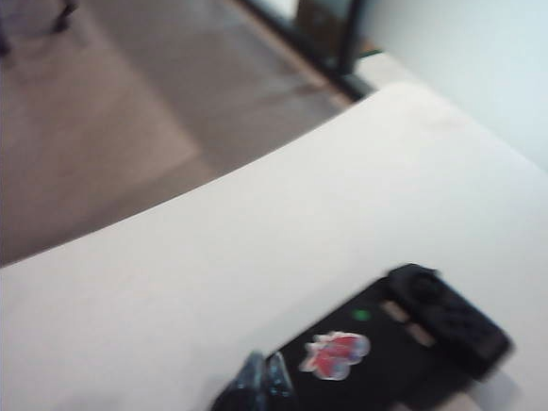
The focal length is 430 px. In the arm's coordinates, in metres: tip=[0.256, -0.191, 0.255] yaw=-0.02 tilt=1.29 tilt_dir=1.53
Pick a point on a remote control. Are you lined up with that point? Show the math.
Remote control: pixel (393, 350)
Going straight down, the gripper lands: below the image
Gap right in the image ≈ 0.093 m
Gap up in the image ≈ 0.108 m
Image right, in the arm's axes = (cos(yaw), sin(yaw)) = (cos(-0.02), sin(-0.02)) = (1.000, -0.020)
Image up, in the arm's axes = (-sin(yaw), cos(yaw)) = (0.020, 1.000)
Move = gap right × image right + gap up × image up = 0.093 × (1.000, -0.020) + 0.108 × (0.020, 1.000) = (0.095, 0.106) m
New position = tip + move = (0.256, -0.191) + (0.095, 0.106) = (0.351, -0.085) m
Length of the move = √(0.095² + 0.106²) = 0.142 m
Lined up (within 0.02 m)? 0.142 ≥ 0.02, so no
